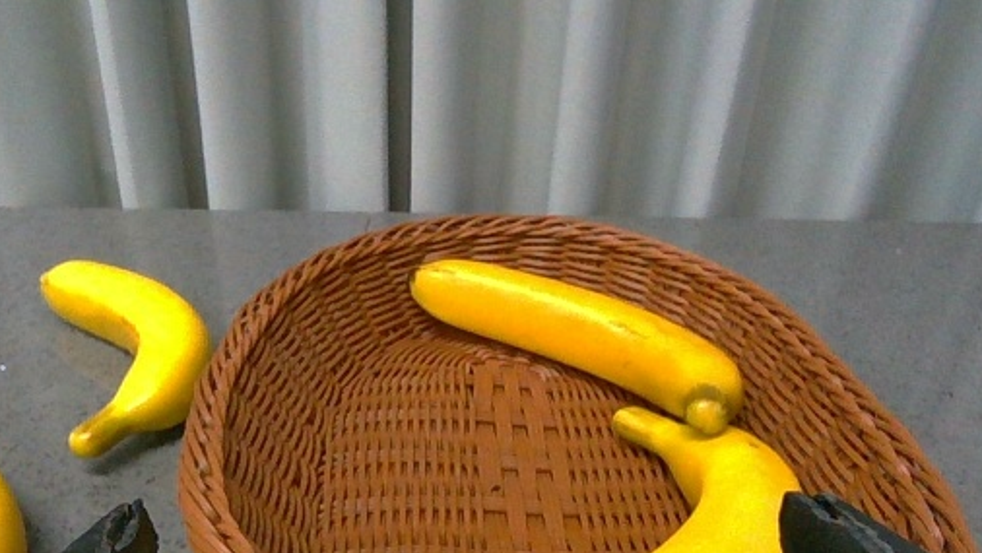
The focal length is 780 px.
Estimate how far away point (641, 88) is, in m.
0.613
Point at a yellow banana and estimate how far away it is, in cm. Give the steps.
Location: (571, 325)
Edges: (567, 363), (596, 294)
Span in pixels = sqrt((596 - 567)^2 + (363 - 294)^2) = 75 px
Real span ≈ 3.8 cm
Distance = focal length * real span / span in pixels = 780 * 3.8 / 75 = 39.5 cm
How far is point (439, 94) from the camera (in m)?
0.599
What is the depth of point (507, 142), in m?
0.640
